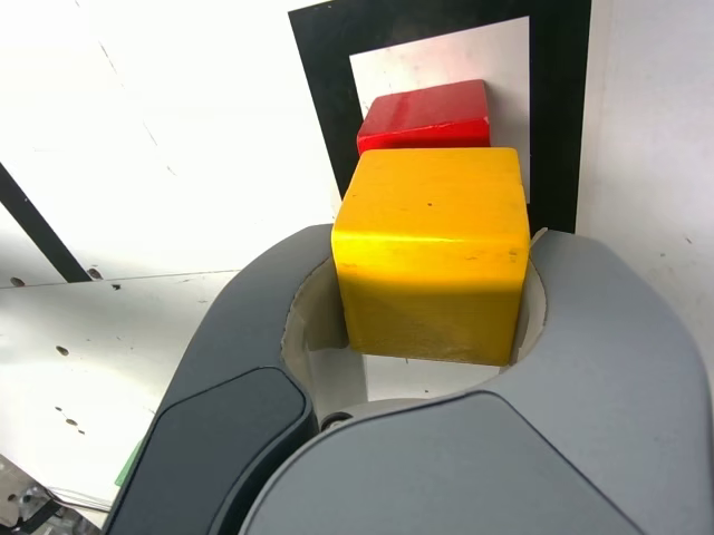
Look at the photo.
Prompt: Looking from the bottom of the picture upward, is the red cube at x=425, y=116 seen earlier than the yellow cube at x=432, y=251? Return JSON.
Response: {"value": "no"}

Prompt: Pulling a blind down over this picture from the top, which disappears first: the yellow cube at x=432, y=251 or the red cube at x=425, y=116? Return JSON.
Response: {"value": "the red cube"}

